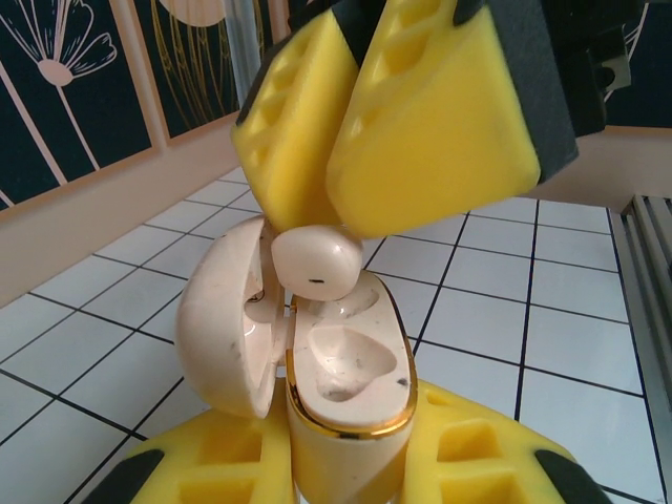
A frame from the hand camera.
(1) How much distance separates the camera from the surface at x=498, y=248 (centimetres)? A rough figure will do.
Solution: 57 centimetres
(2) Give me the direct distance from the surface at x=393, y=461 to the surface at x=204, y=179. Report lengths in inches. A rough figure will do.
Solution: 32 inches
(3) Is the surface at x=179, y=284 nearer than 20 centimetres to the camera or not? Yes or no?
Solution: No
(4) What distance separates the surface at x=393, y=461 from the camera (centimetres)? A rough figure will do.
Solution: 7 centimetres
